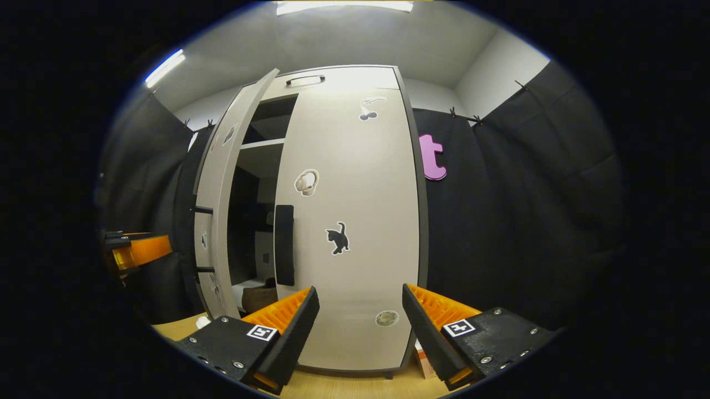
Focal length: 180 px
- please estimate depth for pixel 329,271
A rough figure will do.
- It's 28 cm away.
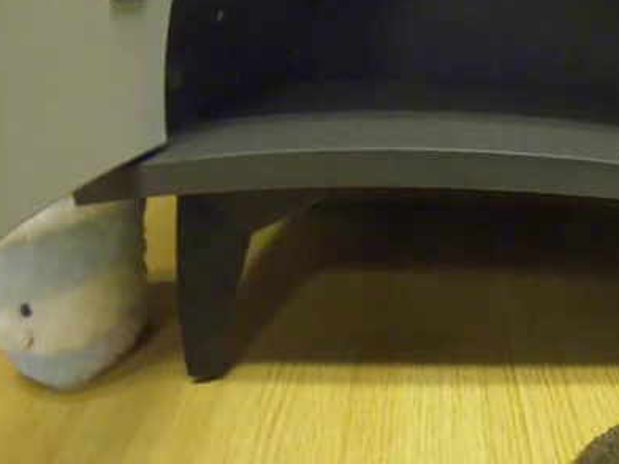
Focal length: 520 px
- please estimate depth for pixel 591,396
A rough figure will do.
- It's 20 cm away.
